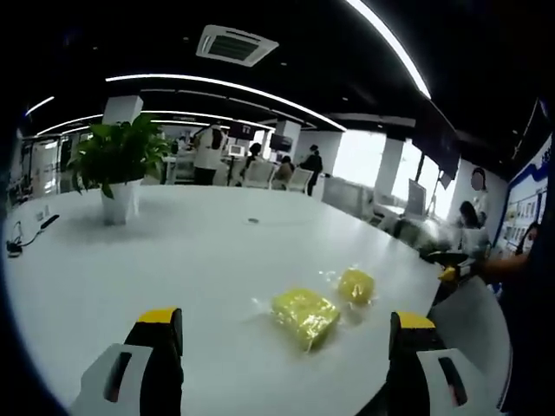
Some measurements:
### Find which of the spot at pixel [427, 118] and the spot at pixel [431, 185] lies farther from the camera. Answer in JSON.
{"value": "spot at pixel [431, 185]"}

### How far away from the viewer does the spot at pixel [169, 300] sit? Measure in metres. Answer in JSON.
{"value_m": 0.23}

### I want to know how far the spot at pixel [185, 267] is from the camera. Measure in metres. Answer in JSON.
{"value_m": 0.32}

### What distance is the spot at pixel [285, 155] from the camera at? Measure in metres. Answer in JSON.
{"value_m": 3.43}

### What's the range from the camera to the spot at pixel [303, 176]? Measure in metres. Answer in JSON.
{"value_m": 3.05}

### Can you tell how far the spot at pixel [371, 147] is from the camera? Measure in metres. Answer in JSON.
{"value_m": 4.20}

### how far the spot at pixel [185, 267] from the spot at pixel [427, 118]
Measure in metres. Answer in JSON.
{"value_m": 1.22}

